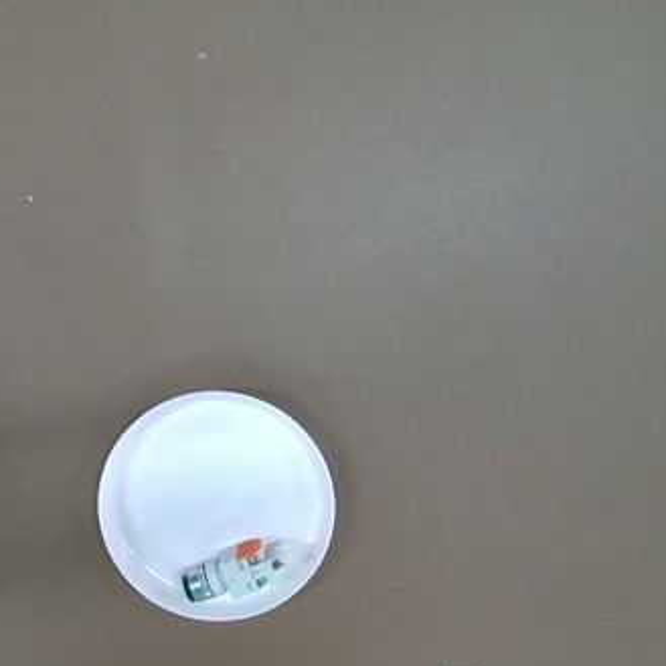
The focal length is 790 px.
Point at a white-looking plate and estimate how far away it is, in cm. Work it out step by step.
Pixel: (201, 472)
Edges: (98, 507), (335, 507)
Size in pixels = 335 - 98 = 237 px
Real size ~ 18.5 cm
Depth = focal length * real size / size in pixels = 790 * 18.5 / 237 = 61.7 cm
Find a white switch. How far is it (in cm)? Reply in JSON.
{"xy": [233, 567], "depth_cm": 59.9}
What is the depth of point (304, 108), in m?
0.581
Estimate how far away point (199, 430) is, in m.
0.609
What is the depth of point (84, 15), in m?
0.577
